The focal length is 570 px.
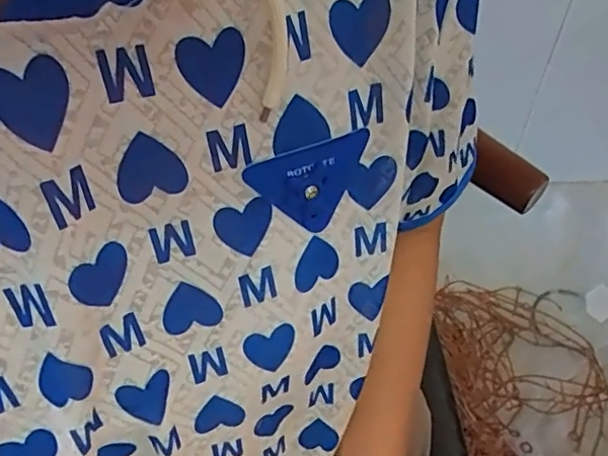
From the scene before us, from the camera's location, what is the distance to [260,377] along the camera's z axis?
29.3cm

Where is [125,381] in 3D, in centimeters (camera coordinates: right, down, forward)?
(-8.1, 6.9, 25.9)

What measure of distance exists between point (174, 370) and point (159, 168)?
104 millimetres

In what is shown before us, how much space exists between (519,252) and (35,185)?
1.16 metres

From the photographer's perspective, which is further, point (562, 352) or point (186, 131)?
point (562, 352)

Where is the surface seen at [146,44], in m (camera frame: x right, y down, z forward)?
(-0.054, -0.063, 0.196)

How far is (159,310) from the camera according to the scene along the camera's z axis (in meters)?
0.25

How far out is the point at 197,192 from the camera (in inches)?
9.12

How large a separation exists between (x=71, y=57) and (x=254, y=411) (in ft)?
0.67

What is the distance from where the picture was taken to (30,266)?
21.0 centimetres

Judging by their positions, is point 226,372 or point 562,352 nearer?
point 226,372

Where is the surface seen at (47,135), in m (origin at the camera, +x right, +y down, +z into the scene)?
(-0.086, -0.031, 0.192)

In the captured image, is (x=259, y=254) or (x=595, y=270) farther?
(x=595, y=270)

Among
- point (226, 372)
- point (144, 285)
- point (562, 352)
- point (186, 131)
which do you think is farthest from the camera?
point (562, 352)

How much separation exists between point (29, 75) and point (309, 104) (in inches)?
4.14

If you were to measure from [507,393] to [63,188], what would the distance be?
0.95 metres

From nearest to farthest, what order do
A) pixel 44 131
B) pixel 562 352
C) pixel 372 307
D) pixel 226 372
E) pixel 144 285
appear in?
pixel 44 131
pixel 144 285
pixel 226 372
pixel 372 307
pixel 562 352

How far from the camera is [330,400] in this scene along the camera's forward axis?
1.141 ft

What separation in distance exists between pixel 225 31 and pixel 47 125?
70 millimetres

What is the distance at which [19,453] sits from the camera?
255 millimetres

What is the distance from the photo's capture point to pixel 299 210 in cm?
25.8

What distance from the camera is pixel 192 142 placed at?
0.726 ft

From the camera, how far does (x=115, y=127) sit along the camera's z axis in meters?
0.20
